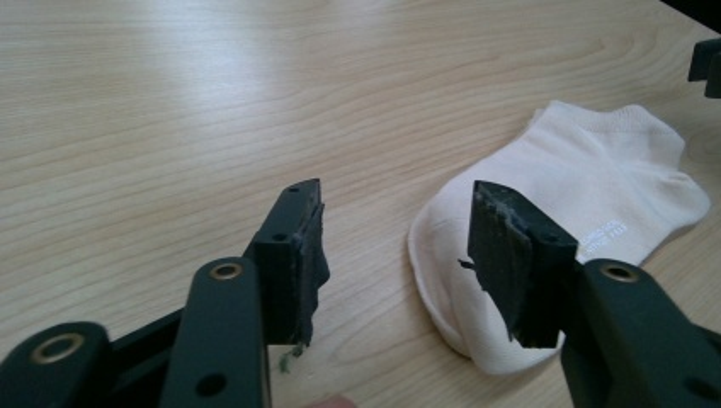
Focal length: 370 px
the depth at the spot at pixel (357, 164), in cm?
Approximately 17.5 centimetres.

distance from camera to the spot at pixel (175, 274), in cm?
Approximately 12.5 centimetres.

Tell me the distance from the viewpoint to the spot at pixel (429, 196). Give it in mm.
Approximately 171 millimetres.

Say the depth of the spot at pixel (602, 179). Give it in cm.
Approximately 18.9 centimetres.

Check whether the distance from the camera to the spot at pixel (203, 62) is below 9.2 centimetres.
No.

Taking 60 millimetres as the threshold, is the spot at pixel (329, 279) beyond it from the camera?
Yes.

